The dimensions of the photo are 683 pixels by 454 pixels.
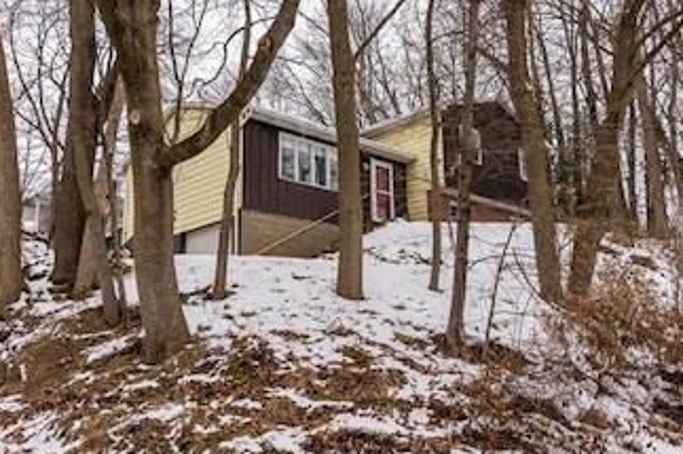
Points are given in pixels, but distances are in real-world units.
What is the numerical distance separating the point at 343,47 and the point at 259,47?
10.0ft

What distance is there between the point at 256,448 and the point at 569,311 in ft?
13.4

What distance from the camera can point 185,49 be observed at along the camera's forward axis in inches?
463

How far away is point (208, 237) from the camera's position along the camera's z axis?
16.3m

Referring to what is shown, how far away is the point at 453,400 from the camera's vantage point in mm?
5914

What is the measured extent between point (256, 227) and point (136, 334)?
24.7 feet

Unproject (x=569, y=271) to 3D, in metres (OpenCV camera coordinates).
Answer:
(2.92, 0.57, 8.19)

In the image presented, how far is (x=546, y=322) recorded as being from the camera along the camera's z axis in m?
7.06

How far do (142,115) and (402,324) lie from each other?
12.7 feet

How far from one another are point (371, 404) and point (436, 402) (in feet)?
1.97

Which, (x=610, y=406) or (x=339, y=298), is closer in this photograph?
(x=610, y=406)

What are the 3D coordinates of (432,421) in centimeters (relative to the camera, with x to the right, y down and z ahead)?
(78, 166, 552)

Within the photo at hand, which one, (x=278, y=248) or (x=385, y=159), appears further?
(x=385, y=159)

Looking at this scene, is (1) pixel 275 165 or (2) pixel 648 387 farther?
(1) pixel 275 165

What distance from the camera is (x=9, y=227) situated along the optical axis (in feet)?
30.1

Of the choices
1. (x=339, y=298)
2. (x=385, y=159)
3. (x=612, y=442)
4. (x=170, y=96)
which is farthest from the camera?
(x=385, y=159)

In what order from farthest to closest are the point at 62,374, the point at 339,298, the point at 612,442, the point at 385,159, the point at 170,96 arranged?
the point at 385,159
the point at 170,96
the point at 339,298
the point at 62,374
the point at 612,442

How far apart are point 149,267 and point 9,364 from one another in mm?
2251

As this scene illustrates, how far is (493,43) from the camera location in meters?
12.1

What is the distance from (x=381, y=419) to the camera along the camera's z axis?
5.49 meters

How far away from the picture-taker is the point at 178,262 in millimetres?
11035

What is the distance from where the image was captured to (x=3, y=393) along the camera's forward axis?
6777 millimetres

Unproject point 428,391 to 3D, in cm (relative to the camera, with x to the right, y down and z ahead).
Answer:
(82, 155, 607)
